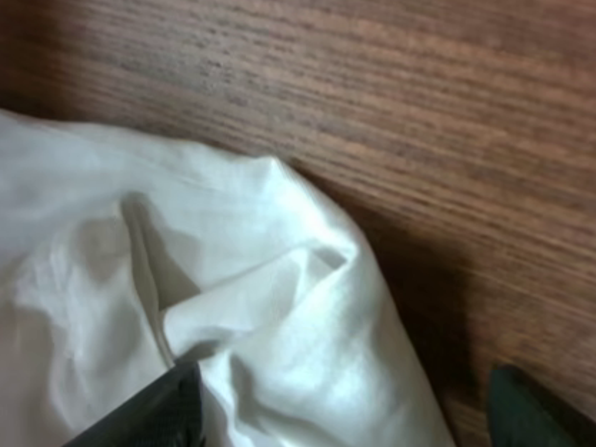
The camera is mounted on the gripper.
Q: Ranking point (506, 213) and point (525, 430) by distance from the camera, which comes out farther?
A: point (506, 213)
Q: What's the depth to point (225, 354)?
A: 10.6 centimeters
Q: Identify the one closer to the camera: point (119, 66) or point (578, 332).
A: point (578, 332)
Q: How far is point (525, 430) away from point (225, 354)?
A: 6.3 centimeters
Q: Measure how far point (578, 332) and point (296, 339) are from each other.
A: 5.8 centimeters
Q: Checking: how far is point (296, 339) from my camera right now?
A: 9.6 centimeters
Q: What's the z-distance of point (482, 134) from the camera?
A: 9.5 centimeters
